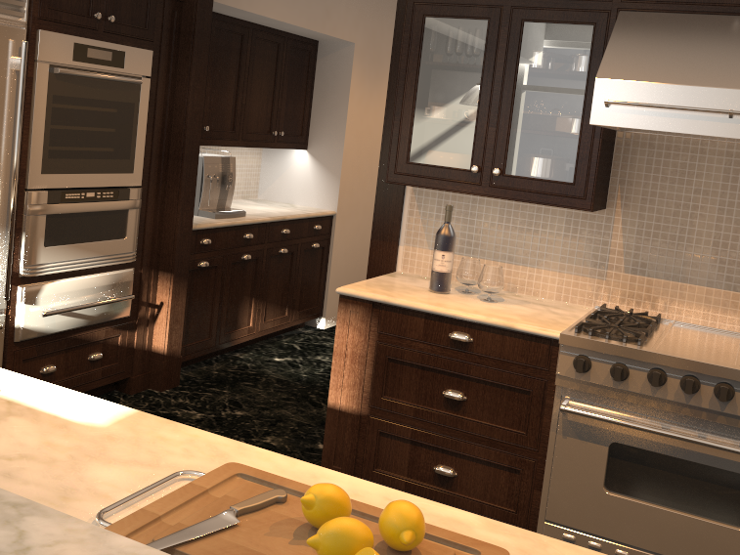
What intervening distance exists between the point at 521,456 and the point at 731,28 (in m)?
1.75

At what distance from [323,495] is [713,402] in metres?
1.99

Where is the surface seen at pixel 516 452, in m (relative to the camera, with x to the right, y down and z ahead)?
(0.55, 0.66, 3.35)

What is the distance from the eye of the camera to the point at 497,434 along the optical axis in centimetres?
337

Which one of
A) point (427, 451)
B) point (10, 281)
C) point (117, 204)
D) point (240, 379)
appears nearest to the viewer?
point (427, 451)

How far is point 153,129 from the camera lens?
4.47m

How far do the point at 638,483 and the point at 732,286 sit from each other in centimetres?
92

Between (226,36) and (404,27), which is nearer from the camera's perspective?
(404,27)

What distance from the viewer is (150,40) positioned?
431cm

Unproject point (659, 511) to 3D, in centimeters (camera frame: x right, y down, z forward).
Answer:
(101, 82, 313)

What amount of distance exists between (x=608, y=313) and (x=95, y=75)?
253 cm

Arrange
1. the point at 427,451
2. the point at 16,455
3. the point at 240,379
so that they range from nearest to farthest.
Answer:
the point at 16,455, the point at 427,451, the point at 240,379

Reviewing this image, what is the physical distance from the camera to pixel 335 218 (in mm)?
6476

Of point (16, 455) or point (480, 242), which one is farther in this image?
point (480, 242)

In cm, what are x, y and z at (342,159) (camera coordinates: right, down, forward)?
(-20, -88, 640)

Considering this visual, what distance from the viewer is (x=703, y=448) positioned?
3040 mm

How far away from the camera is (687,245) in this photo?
3.56 metres

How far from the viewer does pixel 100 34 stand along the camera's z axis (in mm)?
3996

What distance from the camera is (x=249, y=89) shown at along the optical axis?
5.66 m

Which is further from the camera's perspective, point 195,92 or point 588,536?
point 195,92

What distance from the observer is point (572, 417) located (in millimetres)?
3222

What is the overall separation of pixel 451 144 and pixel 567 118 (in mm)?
500

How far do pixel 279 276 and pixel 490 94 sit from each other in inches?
108
